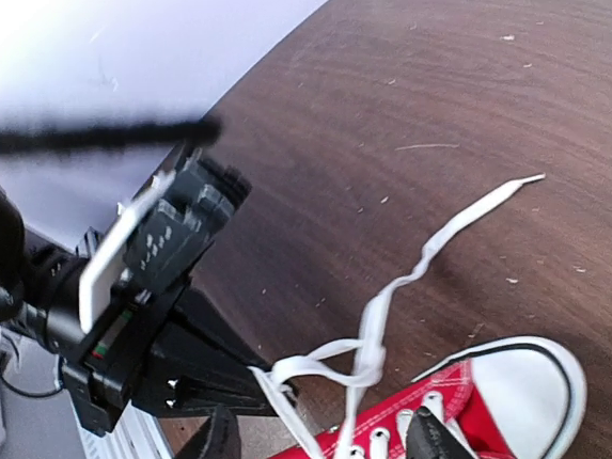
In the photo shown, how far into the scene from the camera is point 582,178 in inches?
8.16

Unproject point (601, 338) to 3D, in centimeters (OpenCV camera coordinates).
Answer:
(17.5, 6.5, 15.8)

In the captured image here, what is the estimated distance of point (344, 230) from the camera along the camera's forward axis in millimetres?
294

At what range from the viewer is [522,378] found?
14.1 cm

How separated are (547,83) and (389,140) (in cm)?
16.1

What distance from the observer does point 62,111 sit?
0.446 m

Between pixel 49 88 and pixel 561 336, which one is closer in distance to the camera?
pixel 561 336

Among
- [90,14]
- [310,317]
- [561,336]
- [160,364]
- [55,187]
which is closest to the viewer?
[160,364]

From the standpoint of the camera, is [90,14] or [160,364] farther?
[90,14]

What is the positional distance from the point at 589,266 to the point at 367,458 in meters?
0.178

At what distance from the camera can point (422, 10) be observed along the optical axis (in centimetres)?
40.3

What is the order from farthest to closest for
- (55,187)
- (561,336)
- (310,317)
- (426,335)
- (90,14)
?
(55,187), (90,14), (310,317), (426,335), (561,336)

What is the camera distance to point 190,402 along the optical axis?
16.7 cm

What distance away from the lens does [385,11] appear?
44.4cm

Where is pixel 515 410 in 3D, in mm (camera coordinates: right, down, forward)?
(98, 85, 135)

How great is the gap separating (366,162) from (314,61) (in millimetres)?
220

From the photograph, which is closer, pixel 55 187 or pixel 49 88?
pixel 49 88

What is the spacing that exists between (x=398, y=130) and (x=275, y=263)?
16.4 cm

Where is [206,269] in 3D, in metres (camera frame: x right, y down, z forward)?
(-0.100, 0.040, 0.353)

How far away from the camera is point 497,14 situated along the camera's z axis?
33.3 centimetres

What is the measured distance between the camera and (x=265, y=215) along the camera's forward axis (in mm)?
349

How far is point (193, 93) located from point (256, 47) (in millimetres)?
133

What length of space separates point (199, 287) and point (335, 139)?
20.0cm
